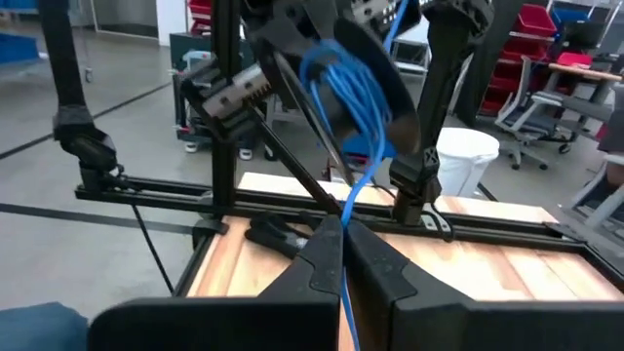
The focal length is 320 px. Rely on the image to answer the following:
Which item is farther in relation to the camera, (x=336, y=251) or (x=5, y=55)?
(x=5, y=55)

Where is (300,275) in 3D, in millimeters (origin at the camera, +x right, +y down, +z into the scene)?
(-3, 20, 65)

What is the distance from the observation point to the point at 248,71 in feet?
0.747

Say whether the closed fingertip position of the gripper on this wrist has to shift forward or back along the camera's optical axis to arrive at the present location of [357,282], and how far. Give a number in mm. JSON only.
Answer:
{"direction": "back", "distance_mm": 30}

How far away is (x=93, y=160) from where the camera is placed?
555 millimetres

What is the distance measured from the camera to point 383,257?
0.243ft

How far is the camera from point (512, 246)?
0.632m

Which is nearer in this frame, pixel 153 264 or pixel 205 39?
pixel 153 264

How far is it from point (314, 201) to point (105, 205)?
1675 millimetres

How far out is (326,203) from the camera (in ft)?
1.970

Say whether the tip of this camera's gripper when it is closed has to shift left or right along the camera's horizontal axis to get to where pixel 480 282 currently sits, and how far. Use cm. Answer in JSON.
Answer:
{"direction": "right", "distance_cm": 27.0}

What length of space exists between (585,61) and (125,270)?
178.11 inches

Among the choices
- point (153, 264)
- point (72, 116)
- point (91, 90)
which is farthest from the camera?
point (91, 90)

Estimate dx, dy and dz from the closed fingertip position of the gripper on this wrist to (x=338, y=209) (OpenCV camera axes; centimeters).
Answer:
(3.8, 4.3, 49.8)

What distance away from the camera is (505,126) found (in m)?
3.223

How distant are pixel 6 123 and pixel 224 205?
3.139 meters

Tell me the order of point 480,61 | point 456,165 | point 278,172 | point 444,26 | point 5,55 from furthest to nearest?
point 480,61, point 5,55, point 278,172, point 456,165, point 444,26

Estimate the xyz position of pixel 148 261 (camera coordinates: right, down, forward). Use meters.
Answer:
(-0.779, 0.400, 1.484)

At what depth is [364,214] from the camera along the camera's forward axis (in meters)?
0.660

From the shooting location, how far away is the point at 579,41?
363.9 cm

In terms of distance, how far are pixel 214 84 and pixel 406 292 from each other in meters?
0.209

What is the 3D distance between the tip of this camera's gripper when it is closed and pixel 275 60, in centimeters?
13.9

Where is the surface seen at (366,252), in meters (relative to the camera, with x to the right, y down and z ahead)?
(0.013, 0.018, 0.077)

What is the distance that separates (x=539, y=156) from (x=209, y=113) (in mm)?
4041

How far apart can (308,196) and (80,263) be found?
1.337 m

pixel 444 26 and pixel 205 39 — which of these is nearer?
pixel 444 26

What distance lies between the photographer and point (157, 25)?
541.9 centimetres
